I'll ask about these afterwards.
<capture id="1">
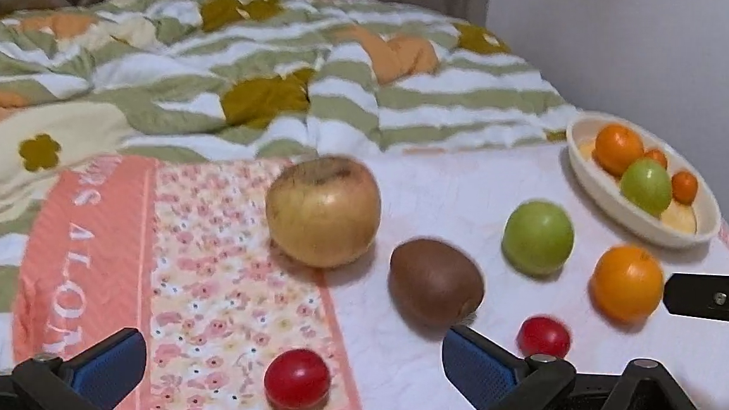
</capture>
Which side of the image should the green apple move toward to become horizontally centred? left
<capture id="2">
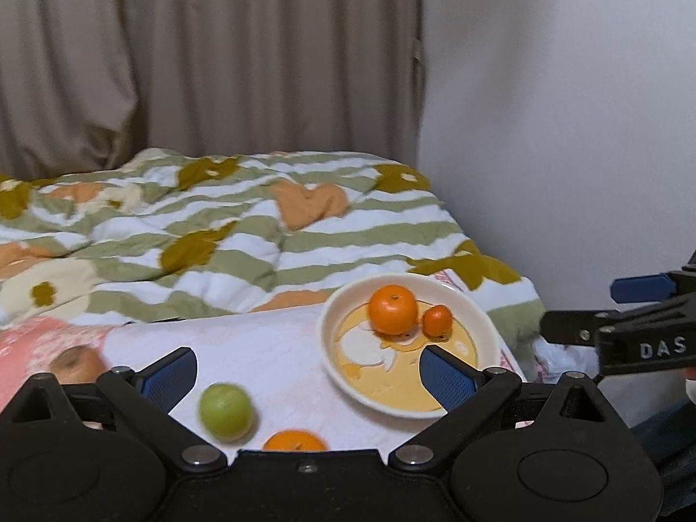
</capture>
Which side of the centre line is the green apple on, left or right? left
